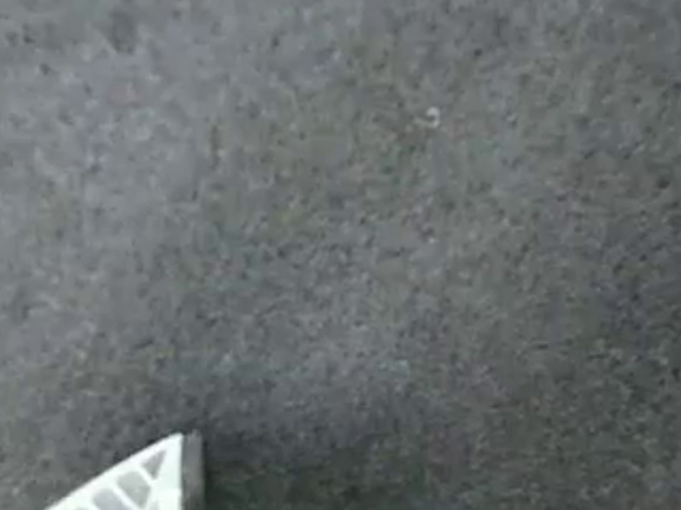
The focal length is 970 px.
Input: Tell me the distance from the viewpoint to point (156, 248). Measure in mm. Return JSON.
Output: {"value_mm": 111}
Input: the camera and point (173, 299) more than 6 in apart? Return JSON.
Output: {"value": false}
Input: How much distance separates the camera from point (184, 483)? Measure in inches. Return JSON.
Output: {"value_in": 4.3}
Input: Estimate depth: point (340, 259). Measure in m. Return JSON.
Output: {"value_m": 0.115}
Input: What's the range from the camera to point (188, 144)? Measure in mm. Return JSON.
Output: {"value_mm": 110}
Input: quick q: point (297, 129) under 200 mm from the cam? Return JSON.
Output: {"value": true}
